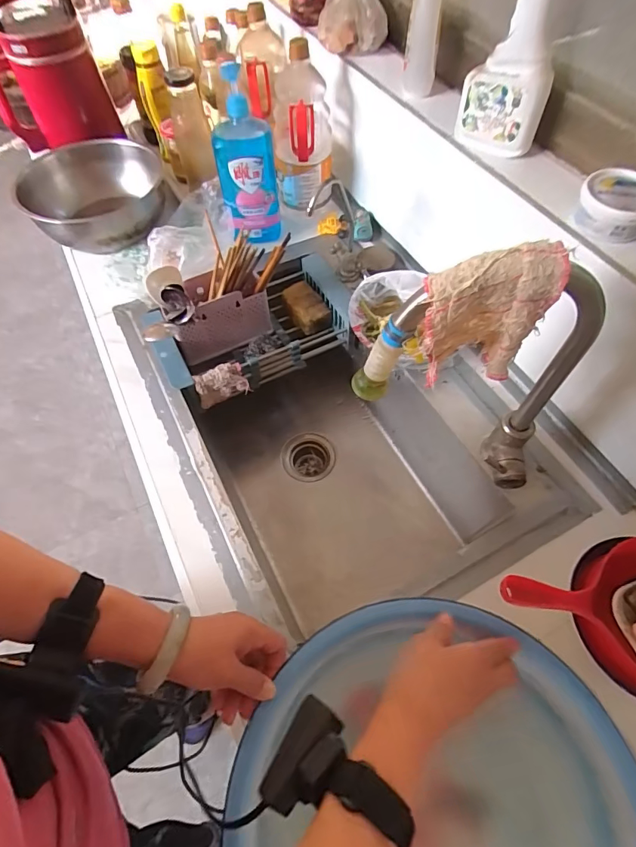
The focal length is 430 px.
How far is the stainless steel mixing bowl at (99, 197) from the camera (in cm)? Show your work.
Edges: (13, 196), (165, 196)
True span ≈ 33.1 cm
Span in pixels = 165 − 13 = 152 px
Depth = focal length × true span / span in pixels = 430 × 33.1 / 152 = 93.6 cm
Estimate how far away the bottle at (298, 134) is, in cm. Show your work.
Edges: (302, 36), (301, 211)
True span ≈ 34.2 cm
Span in pixels = √((302 − 301)² + (211 − 36)²) = 175 px
Depth = focal length × true span / span in pixels = 430 × 34.2 / 175 = 84.0 cm
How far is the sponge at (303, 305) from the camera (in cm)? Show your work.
Edges: (294, 283), (319, 332)
True span ≈ 11.3 cm
Span in pixels = √((319 − 294)² + (332 − 283)²) = 55 px
Depth = focal length × true span / span in pixels = 430 × 11.3 / 55 = 88.3 cm
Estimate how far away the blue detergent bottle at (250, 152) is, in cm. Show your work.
Edges: (232, 61), (254, 243)
True span ≈ 34.1 cm
Span in pixels = √((254 − 232)² + (243 − 61)²) = 183 px
Depth = focal length × true span / span in pixels = 430 × 34.1 / 183 = 80.1 cm
